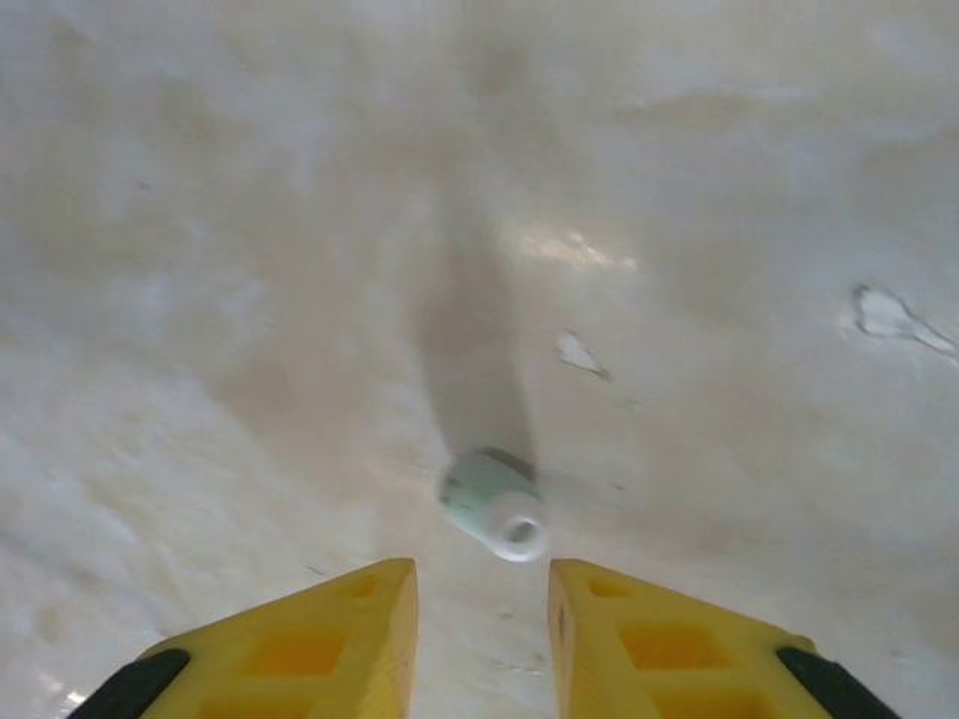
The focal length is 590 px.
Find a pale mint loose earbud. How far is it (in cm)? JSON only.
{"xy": [495, 505], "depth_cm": 11.5}
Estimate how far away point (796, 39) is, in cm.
9.4
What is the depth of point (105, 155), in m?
0.148
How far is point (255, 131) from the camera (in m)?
0.131
